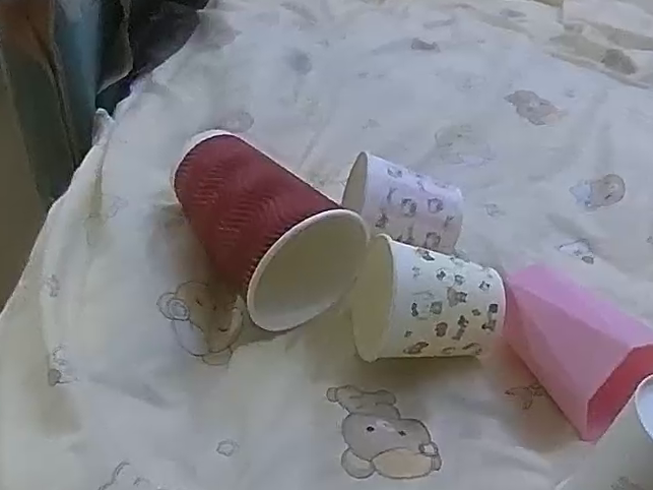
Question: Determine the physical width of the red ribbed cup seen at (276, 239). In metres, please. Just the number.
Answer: 0.075

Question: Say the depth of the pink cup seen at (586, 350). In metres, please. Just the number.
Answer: 0.304

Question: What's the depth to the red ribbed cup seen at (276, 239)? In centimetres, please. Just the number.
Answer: 33.1

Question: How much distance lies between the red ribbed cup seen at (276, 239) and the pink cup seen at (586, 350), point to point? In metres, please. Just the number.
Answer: 0.173

